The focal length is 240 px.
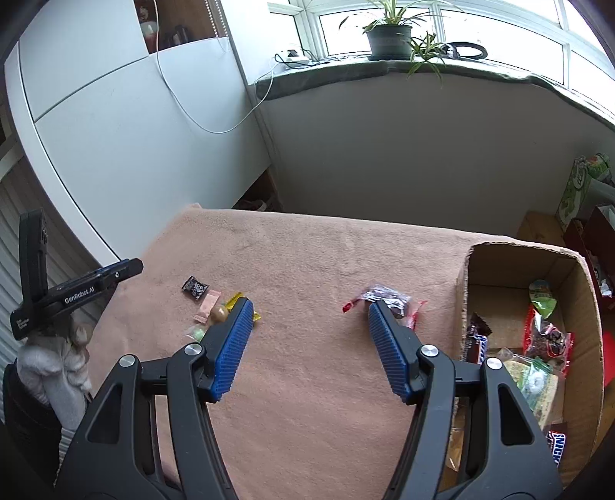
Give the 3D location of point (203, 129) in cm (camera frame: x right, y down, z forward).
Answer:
(-27.3, -29.7, 52.4)

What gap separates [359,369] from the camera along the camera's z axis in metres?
0.198

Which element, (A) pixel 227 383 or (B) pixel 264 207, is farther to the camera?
(B) pixel 264 207

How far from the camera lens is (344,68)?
0.506m

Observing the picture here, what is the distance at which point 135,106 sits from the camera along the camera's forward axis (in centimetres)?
34.5

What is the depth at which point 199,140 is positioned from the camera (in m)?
0.537

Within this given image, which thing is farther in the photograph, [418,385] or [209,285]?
[209,285]

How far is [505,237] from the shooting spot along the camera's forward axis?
9.97 inches

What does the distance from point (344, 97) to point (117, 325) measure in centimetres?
75.4

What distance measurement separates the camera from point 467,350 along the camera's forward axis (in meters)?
0.151

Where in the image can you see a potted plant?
[388,34]

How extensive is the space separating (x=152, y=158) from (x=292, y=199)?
1.954ft

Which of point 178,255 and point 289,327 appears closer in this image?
point 289,327

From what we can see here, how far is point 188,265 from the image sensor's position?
1.177 feet

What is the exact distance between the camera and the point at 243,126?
0.681m

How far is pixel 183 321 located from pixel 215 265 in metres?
0.101

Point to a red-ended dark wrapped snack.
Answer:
[386,298]

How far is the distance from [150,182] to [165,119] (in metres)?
0.156

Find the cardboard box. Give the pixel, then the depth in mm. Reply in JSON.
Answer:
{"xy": [465, 292], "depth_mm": 159}

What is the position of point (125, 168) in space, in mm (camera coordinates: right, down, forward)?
(-379, -155, 366)

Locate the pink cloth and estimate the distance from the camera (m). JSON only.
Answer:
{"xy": [307, 253], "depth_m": 0.317}
